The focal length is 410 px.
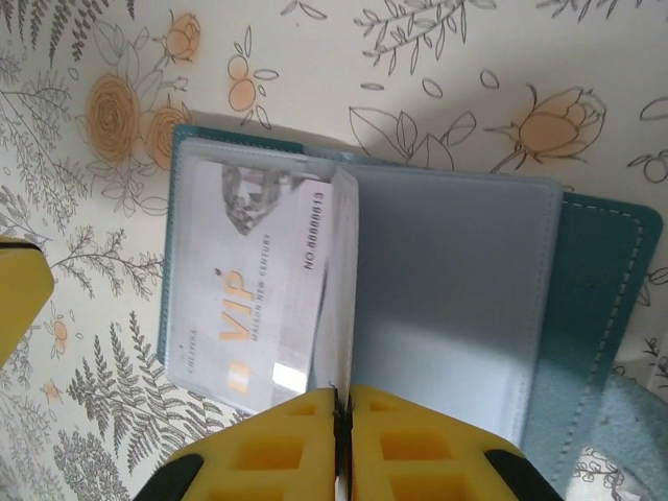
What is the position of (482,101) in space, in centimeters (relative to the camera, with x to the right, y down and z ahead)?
(4.0, -4.0, 11.0)

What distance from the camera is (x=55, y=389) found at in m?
0.25

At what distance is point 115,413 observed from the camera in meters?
0.22

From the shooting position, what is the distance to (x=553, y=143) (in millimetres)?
104

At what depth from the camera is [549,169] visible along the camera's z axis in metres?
0.10

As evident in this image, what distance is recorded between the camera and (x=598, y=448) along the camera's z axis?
0.351 feet

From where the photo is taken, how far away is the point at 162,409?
19.7 cm

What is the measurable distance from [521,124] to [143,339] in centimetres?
18.5

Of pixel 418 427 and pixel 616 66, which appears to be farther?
pixel 616 66

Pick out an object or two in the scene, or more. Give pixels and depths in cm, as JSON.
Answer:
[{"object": "small teal folding card holder", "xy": [611, 303], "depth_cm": 10.1}]

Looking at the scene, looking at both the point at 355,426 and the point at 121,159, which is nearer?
the point at 355,426

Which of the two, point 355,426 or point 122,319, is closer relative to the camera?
point 355,426

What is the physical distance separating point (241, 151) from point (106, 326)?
0.13 meters

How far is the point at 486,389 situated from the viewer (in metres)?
0.12

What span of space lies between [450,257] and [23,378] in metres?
0.29

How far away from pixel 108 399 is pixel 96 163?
0.12 meters

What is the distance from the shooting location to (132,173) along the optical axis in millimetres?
186

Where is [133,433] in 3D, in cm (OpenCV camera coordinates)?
(-10.7, 9.6, 21.2)
